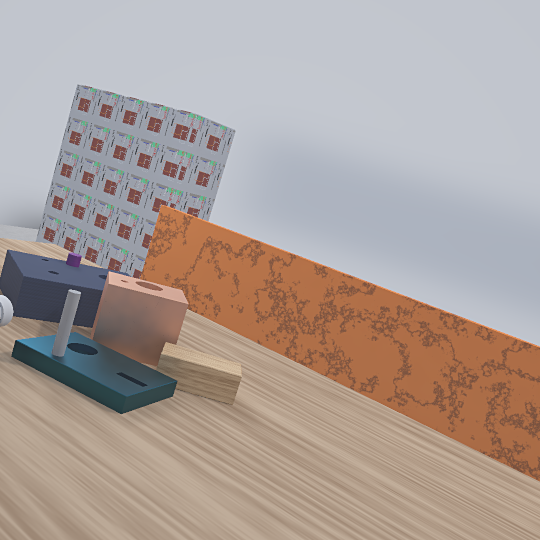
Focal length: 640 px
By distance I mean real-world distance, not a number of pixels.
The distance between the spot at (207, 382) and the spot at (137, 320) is 102 mm.
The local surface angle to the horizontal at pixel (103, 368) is 0 degrees.
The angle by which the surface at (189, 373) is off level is 90 degrees.
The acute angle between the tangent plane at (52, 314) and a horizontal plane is 90 degrees.
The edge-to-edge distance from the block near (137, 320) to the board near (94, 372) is 10 mm.
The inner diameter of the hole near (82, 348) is 30 mm.
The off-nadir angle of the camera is 83 degrees.
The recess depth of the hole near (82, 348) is 6 mm.
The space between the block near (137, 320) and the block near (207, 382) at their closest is 10 mm.
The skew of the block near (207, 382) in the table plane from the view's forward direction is 84 degrees.
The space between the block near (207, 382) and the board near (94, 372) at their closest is 8 mm.
